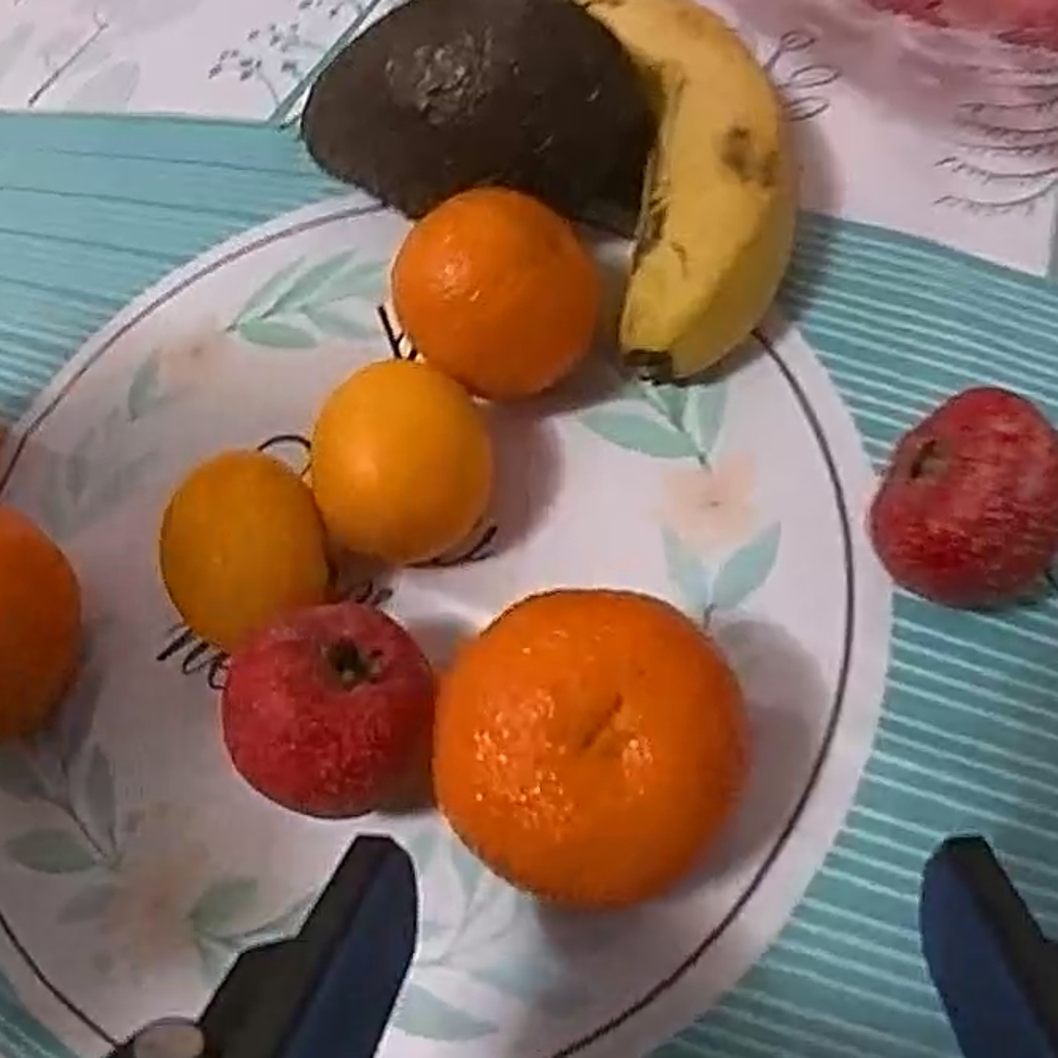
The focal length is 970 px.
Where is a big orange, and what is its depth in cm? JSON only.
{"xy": [588, 747], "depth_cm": 12.1}
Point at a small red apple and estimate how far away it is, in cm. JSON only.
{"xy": [326, 707], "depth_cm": 13.3}
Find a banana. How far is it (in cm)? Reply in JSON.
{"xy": [710, 170], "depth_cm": 17.3}
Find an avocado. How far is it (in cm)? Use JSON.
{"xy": [482, 96], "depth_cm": 16.5}
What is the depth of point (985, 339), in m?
0.19
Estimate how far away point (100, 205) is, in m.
0.23
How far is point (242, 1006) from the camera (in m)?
0.08
